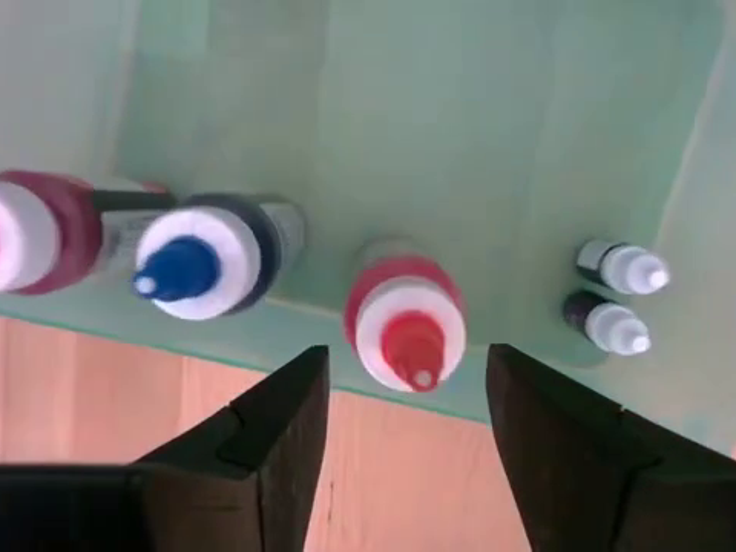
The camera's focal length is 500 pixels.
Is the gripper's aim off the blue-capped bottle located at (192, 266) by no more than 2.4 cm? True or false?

false

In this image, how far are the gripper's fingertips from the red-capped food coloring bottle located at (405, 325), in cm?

About 1.1 cm straight-line.

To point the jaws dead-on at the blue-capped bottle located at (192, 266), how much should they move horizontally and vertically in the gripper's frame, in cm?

Move the gripper 4.8 cm left and 2.2 cm up.

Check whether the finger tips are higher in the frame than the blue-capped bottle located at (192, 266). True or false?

False.

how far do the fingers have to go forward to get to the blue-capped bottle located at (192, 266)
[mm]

Something like 6 mm.

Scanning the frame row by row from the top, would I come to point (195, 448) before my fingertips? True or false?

False.

